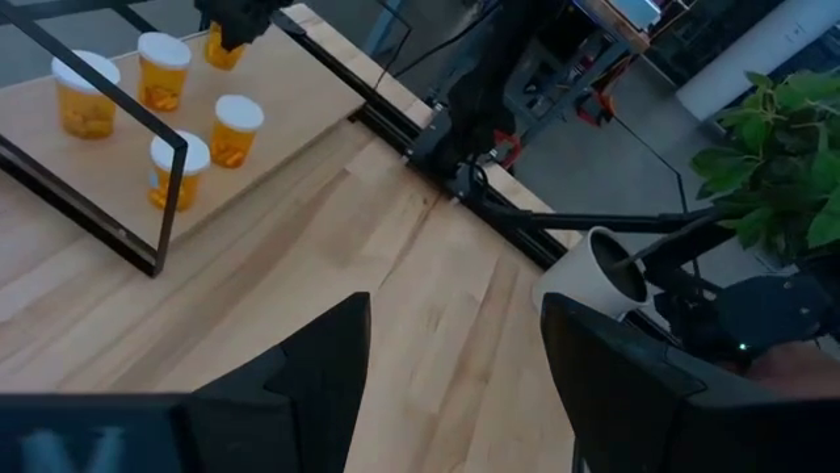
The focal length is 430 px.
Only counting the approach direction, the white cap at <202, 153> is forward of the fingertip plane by 10.8 inches.
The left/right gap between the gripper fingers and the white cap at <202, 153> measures 8.0 inches left.
